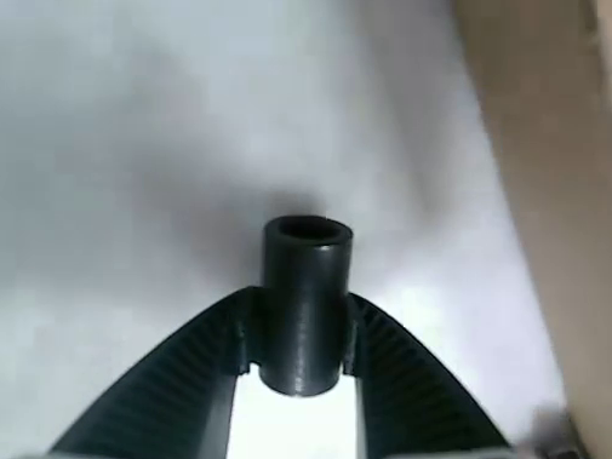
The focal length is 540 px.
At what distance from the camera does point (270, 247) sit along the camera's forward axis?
0.354ft

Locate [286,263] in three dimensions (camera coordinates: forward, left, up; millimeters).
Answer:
(106, 4, -7)

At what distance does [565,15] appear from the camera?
0.068 meters

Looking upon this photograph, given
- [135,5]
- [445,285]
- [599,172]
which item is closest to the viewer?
[599,172]

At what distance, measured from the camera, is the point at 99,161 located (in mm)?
114

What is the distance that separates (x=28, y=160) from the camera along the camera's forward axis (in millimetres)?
114

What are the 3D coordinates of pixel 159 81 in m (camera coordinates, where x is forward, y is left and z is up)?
(0.108, 0.029, 0.029)

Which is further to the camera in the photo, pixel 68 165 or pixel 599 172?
pixel 68 165

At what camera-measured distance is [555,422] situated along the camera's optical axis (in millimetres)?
140

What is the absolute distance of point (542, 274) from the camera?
117 mm

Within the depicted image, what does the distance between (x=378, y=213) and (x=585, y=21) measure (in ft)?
0.200

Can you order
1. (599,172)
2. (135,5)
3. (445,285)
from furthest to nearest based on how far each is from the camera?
(445,285) > (135,5) > (599,172)

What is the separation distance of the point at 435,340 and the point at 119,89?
0.090 metres

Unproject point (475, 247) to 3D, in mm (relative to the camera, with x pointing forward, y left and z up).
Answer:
(123, -38, -4)

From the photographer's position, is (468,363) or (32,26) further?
(468,363)

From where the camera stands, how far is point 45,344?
0.424 ft

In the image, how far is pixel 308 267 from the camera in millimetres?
105

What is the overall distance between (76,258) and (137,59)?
46 millimetres

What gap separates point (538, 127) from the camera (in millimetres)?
89

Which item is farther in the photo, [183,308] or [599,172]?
[183,308]

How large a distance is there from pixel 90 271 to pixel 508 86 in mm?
94

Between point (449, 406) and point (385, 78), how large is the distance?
63 mm

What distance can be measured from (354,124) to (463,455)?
0.065 metres
